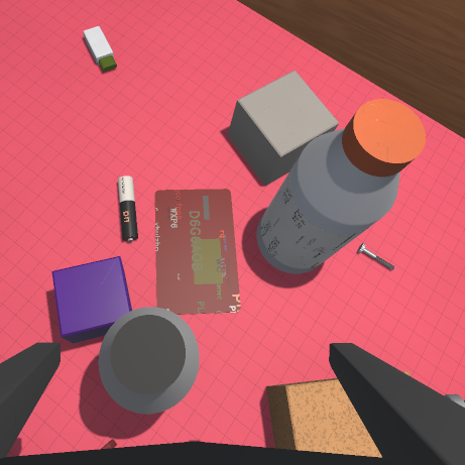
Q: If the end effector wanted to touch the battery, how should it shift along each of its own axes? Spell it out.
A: Left two inches, up one inch, forward seven inches
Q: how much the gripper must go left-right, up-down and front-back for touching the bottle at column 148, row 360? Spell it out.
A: Left one inch, down one inch, forward two inches
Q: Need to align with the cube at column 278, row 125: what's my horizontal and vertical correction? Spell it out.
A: Right two inches, up three inches
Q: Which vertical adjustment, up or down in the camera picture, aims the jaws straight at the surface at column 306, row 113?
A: Up
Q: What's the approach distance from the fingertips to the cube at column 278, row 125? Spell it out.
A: Seven inches
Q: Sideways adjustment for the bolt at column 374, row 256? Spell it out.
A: Right five inches
